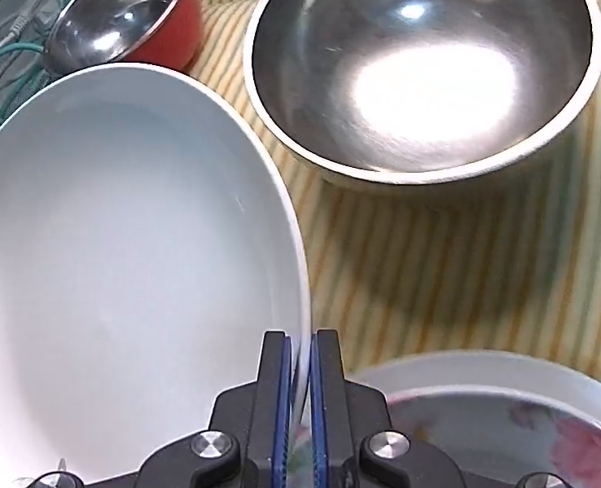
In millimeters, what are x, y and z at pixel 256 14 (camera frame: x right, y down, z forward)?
(-20, -101, 205)

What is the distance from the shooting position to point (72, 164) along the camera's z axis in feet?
0.597

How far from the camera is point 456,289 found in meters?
0.209

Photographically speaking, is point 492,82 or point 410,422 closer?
point 410,422

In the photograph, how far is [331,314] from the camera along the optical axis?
0.228 meters

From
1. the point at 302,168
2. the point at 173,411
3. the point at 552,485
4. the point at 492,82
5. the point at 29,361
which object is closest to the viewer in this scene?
the point at 552,485

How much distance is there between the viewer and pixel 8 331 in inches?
7.37

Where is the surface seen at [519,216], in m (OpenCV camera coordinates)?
(0.097, -0.011, 0.208)

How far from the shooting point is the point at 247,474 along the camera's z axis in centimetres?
7.5

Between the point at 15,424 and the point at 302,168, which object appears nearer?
the point at 15,424

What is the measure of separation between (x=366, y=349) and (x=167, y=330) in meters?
0.093

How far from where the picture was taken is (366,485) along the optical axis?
0.244 feet

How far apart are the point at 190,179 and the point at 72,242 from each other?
0.203 feet

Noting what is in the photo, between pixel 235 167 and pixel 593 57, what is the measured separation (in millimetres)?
129

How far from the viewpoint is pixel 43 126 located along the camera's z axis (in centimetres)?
17.8

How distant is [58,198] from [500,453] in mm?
198

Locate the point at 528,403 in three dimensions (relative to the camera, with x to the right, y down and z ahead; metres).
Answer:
(0.077, 0.055, 0.153)

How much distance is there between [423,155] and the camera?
0.697 feet

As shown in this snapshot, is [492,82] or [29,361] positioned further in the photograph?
[492,82]

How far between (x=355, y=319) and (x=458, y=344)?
0.047m

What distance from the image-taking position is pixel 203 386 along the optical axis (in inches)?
6.07

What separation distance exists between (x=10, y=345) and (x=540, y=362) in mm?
213

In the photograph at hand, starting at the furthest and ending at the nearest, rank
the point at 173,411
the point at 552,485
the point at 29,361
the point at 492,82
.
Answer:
the point at 492,82, the point at 29,361, the point at 173,411, the point at 552,485
